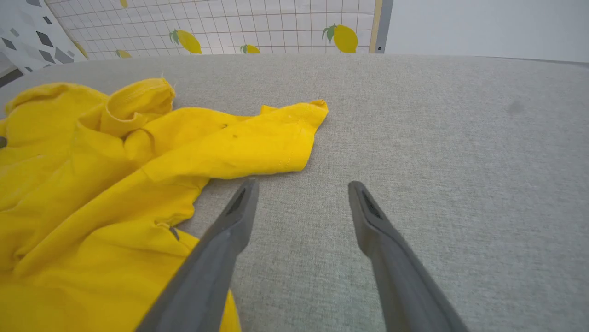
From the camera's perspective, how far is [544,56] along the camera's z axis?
742 mm

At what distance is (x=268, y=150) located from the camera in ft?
0.537

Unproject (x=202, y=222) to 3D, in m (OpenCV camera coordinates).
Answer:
(-0.063, 0.039, 0.153)

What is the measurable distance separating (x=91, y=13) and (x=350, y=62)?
3.295ft

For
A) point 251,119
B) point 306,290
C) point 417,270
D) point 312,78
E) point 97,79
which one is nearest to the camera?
point 417,270

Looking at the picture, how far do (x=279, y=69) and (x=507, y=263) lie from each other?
0.943 feet

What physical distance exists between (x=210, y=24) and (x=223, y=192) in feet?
2.558

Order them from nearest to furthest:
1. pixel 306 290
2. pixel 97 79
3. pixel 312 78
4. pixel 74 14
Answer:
1. pixel 306 290
2. pixel 312 78
3. pixel 97 79
4. pixel 74 14

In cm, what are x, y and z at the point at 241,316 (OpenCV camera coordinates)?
(-2.9, 8.2, 12.0)

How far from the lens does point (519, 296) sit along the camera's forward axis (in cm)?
11.3

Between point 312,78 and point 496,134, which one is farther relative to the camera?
point 312,78

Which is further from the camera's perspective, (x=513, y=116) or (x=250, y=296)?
(x=513, y=116)

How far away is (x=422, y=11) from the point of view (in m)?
0.727

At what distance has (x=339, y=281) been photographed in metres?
0.126

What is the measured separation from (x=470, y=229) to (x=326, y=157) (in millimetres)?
106

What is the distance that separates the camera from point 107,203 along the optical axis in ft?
0.453

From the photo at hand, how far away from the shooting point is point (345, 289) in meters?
0.123

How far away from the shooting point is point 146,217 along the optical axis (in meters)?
0.148

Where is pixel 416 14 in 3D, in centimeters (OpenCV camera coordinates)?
(40.8, -50.3, 73.8)

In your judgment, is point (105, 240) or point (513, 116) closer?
point (105, 240)

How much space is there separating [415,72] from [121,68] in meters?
0.425

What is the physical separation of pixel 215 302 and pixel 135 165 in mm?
135

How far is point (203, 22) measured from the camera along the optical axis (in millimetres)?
736
